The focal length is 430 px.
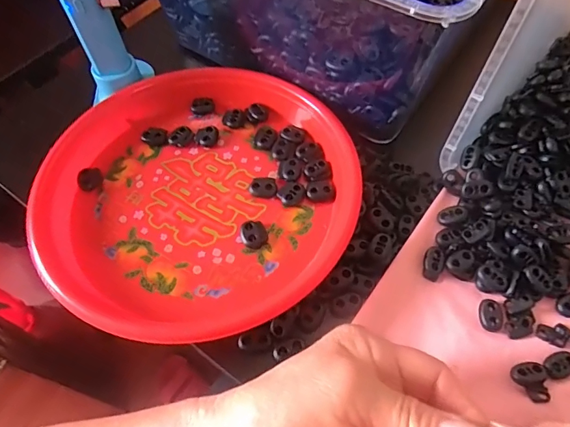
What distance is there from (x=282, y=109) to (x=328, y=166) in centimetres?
7.4

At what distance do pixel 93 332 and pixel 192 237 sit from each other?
0.994m

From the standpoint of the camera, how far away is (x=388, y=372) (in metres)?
0.224

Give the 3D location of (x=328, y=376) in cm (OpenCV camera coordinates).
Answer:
(2.1, 7.9, 20.9)

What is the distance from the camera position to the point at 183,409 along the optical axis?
22.9 cm

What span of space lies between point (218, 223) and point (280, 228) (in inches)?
1.88

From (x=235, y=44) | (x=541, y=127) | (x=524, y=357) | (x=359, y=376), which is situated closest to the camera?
(x=359, y=376)

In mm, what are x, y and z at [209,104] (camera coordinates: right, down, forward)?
(-68, -99, 392)

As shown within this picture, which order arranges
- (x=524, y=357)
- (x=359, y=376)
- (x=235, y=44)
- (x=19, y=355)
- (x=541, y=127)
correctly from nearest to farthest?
(x=359, y=376) → (x=524, y=357) → (x=541, y=127) → (x=235, y=44) → (x=19, y=355)

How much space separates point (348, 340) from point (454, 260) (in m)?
0.120

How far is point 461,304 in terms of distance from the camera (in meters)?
0.302

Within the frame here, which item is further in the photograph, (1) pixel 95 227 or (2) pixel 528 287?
(1) pixel 95 227

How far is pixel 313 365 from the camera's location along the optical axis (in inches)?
8.59

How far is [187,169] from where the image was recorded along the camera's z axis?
0.356 meters

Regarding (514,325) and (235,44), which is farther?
(235,44)

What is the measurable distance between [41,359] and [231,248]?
40.75 inches

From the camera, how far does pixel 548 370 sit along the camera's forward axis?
275mm

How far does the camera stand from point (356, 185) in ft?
1.031

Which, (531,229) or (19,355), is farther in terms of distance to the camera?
(19,355)

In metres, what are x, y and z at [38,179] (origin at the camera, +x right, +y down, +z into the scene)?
(-0.186, -0.025, 0.326)

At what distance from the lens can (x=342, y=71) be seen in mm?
331

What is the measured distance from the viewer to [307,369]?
217 millimetres

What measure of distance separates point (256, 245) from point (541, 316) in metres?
0.203
